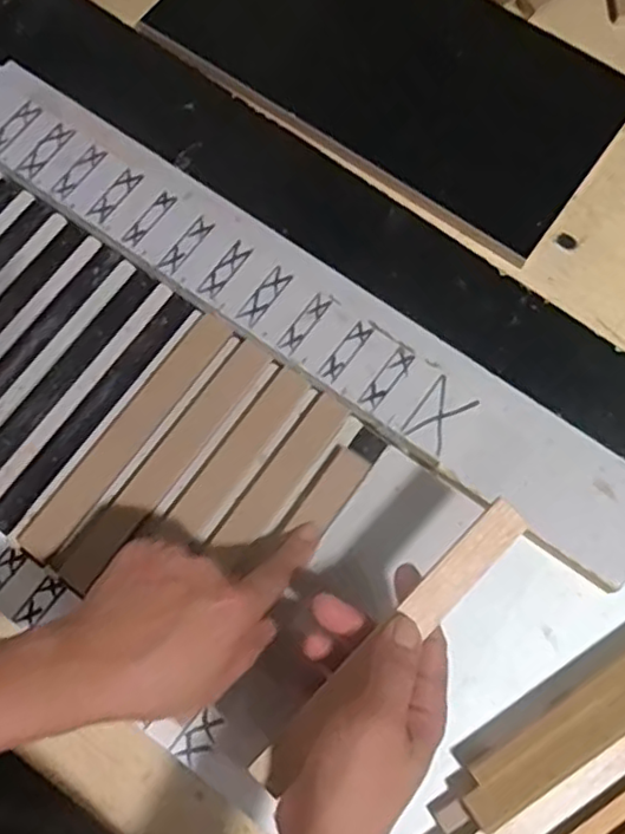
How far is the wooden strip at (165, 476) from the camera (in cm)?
43.8
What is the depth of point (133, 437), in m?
0.44
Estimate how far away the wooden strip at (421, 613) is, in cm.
35.2
